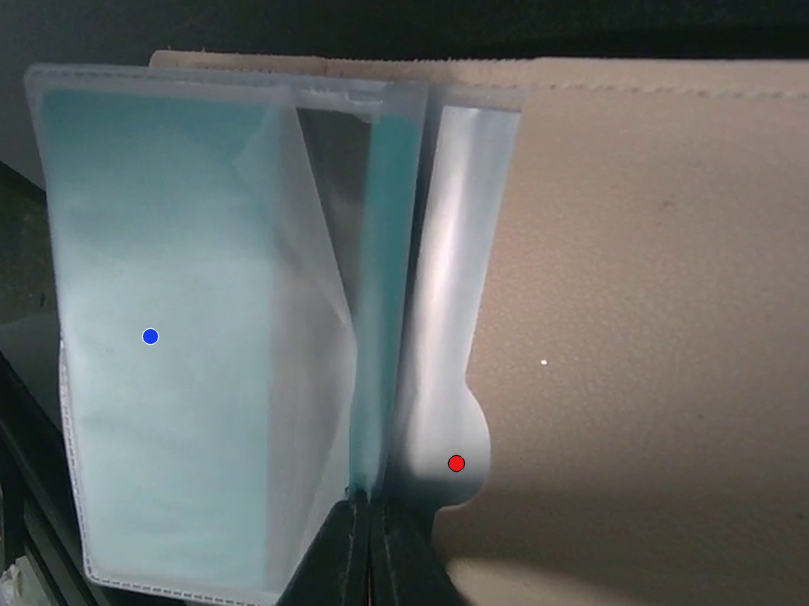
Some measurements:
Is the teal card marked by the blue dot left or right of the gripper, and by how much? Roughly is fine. Looks like 4 centimeters to the left.
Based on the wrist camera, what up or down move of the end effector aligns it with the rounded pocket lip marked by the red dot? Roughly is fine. Approximately 2 centimeters up.
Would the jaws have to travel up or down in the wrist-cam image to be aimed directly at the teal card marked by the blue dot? It has to go up to point at the teal card marked by the blue dot.
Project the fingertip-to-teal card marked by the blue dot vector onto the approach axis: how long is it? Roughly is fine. Approximately 1 centimeter.
